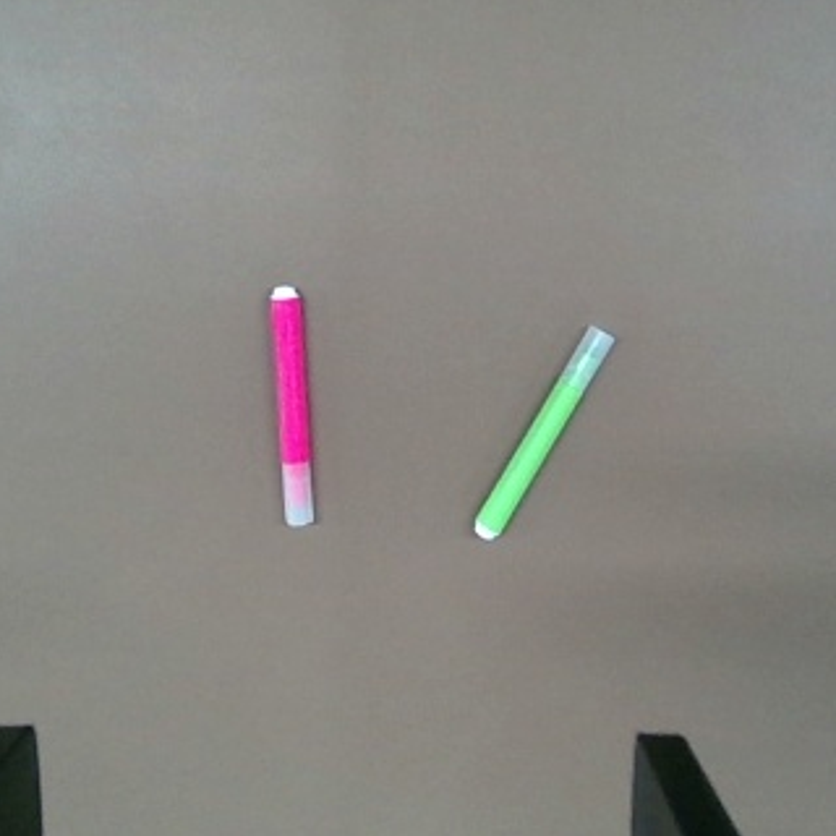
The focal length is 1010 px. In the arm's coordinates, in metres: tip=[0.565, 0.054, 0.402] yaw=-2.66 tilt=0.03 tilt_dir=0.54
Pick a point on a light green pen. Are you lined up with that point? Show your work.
Light green pen: at (568, 393)
Going straight down, the gripper lands at: (410, 412)
Offset right in the image: about 0.087 m
Offset up in the image: about 0.011 m
Image right, in the arm's axes = (cos(yaw), sin(yaw)) = (cos(-2.66), sin(-2.66)) = (-0.886, -0.463)
Image up, in the arm's axes = (-sin(yaw), cos(yaw)) = (0.463, -0.886)
Move = offset right * image right + offset up * image up = 0.087 * (-0.886, -0.463) + 0.011 * (0.463, -0.886) = (-0.072, -0.050) m
Goal = tip + move = (0.565, 0.054) + (-0.072, -0.050) = (0.493, 0.004) m
Length of the move = sqrt((-0.072)^2 + (-0.050)^2) = 0.088 m
Lined up (within 0.02 m)? 0.088 >= 0.02, so no
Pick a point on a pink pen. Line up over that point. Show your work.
Pink pen: at (283, 301)
Going straight down, the gripper lands at: (410, 412)
Offset right in the image: about -0.066 m
Offset up in the image: about 0.063 m
Image right, in the arm's axes = (cos(yaw), sin(yaw)) = (cos(-2.66), sin(-2.66)) = (-0.886, -0.463)
Image up, in the arm's axes = (-sin(yaw), cos(yaw)) = (0.463, -0.886)
Move = offset right * image right + offset up * image up = -0.066 * (-0.886, -0.463) + 0.063 * (0.463, -0.886) = (0.088, -0.025) m
Goal = tip + move = (0.565, 0.054) + (0.088, -0.025) = (0.653, 0.029) m
Length of the move = sqrt(0.088^2 + (-0.025)^2) = 0.091 m
Lined up already (within 0.02 m)? 0.091 >= 0.02, so no
